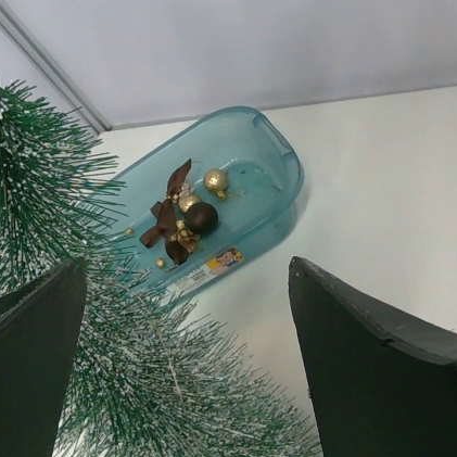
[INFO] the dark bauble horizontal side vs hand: right
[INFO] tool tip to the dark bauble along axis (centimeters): 29.3
